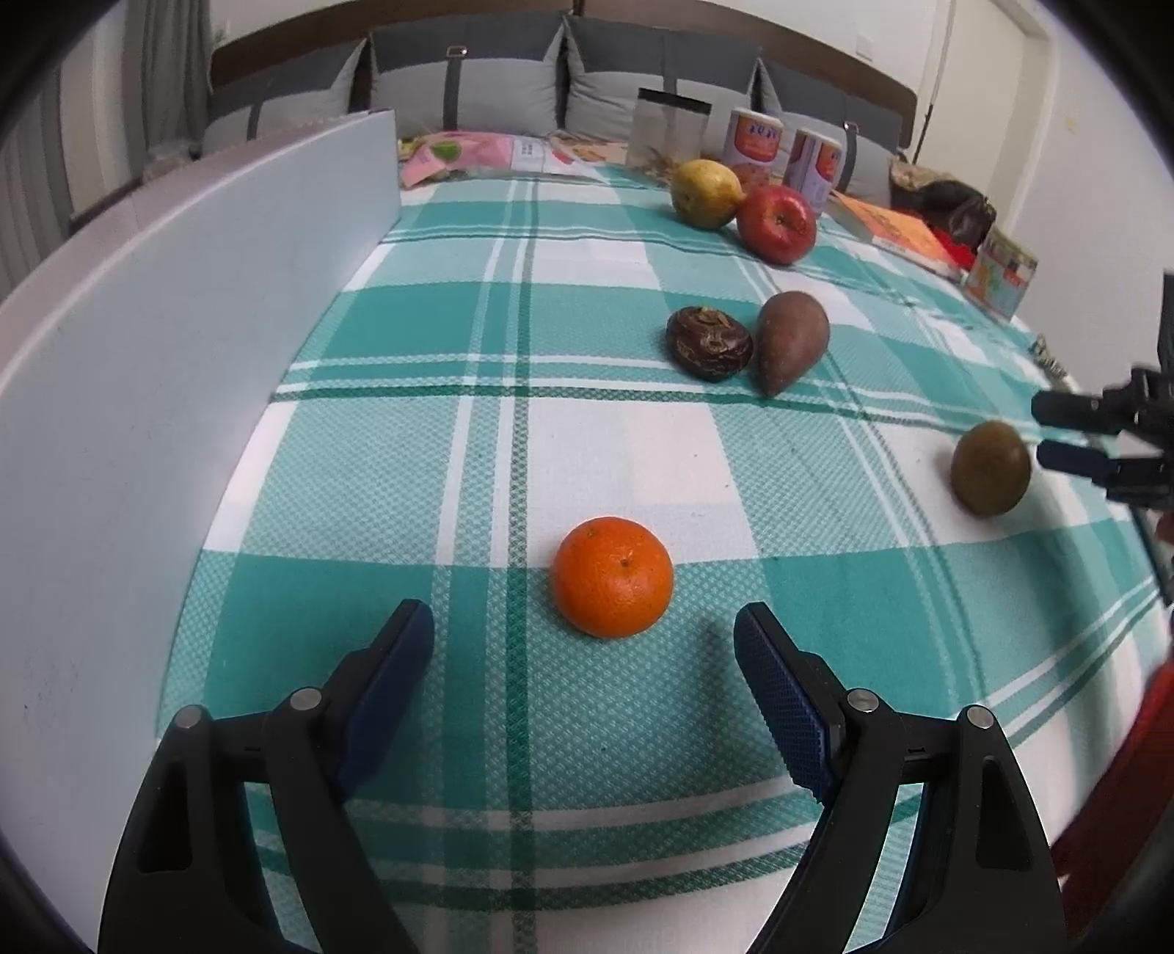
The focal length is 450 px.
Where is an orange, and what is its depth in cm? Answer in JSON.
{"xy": [609, 571], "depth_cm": 11.1}
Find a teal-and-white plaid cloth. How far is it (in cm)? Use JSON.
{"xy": [486, 392], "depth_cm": 18.1}
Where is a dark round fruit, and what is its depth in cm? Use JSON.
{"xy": [711, 346], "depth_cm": 18.9}
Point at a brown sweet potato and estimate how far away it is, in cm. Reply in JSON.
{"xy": [792, 323], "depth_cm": 19.0}
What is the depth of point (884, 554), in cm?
14.8
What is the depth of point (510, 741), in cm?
10.3
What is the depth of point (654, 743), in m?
0.10
